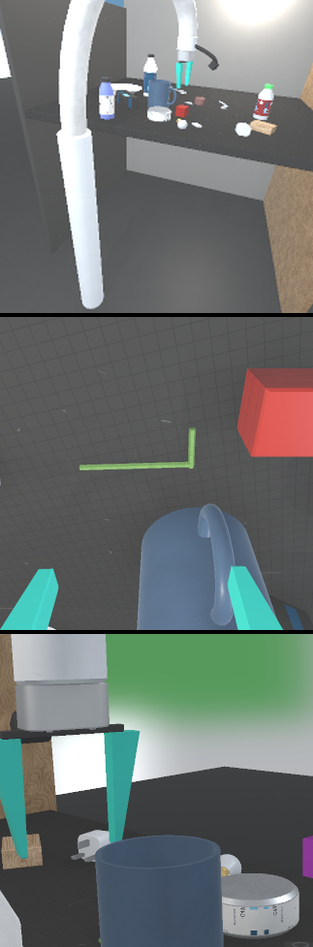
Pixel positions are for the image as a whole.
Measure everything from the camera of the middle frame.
Question: Is the hex key @ [151, 464] nearer than 10 cm to the camera or not?
Answer: Nope

Question: Is the block @ [288, 411] nearer than 6.6 cm to the camera or not?
Answer: Nope

Question: Is the mug @ [191, 570] nearer than 28 cm to the camera or not?
Answer: Yep

Question: Is the spot at pixel [71, 347] nearer than 29 cm to the camera or not?
Answer: Yep

Question: Is the spot at pixel [105, 376] nearer than 40 cm to the camera or not?
Answer: Yep

Question: Is the spot at pixel [142, 560] nearer than 40 cm to the camera or not?
Answer: Yep

Question: What's the distance from my viewpoint to the spot at pixel [311, 574], in cm?
Answer: Approximately 27.0 cm

Question: Please give distance of the mug @ [191, 570] from the hex key @ [151, 464]. Use cm.
Answer: Approximately 7.2 cm

